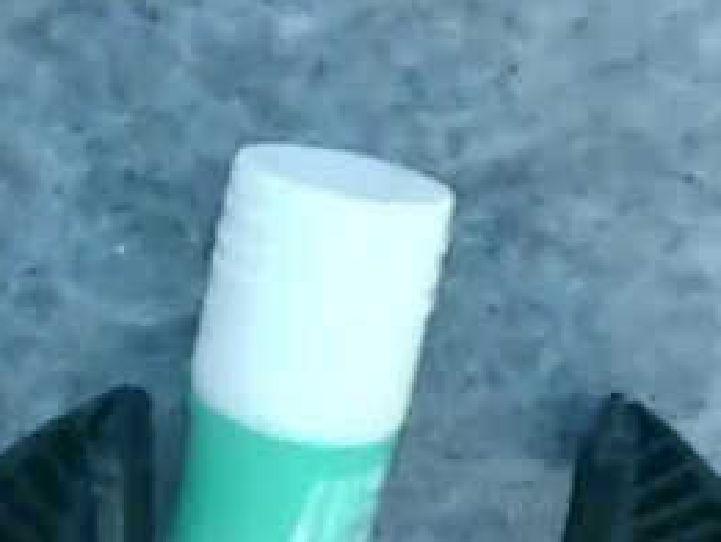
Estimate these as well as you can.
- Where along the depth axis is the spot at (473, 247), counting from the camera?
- The spot at (473, 247) appears at a camera distance of 12.6 cm.
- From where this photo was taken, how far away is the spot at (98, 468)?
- From where the picture was taken, the spot at (98, 468) is about 11.5 cm away.
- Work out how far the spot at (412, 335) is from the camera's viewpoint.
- The distance between the lens and the spot at (412, 335) is 11.5 cm.
